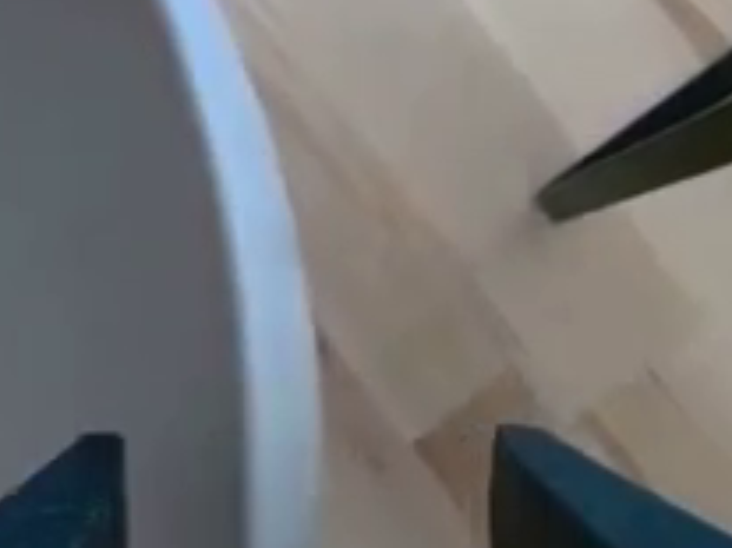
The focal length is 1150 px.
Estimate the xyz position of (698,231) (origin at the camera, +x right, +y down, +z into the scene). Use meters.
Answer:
(0.094, -0.012, 0.347)

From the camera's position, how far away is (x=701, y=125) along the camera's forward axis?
0.22 meters

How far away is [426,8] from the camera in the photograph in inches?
13.57

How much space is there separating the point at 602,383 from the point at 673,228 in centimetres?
5.0

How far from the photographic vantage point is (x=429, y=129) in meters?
0.34

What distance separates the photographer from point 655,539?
84 millimetres

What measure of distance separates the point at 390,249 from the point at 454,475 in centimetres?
6.8

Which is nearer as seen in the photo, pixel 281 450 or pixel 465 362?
pixel 281 450

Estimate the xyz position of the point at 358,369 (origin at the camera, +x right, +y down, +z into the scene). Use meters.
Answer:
(-0.003, 0.028, 0.337)

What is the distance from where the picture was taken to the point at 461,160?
1.125 feet

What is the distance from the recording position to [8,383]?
0.467 feet

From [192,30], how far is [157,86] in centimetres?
1.6

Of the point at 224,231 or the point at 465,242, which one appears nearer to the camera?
the point at 224,231

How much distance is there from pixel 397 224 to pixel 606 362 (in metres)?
0.07

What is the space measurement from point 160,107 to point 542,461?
5.3 cm

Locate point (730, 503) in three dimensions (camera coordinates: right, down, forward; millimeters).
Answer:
(102, 66, 344)

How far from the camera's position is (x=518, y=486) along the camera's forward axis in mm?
99

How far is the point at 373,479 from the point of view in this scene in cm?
33.5

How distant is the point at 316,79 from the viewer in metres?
0.34

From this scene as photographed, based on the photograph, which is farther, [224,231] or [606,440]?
[606,440]

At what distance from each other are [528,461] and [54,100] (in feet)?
0.23
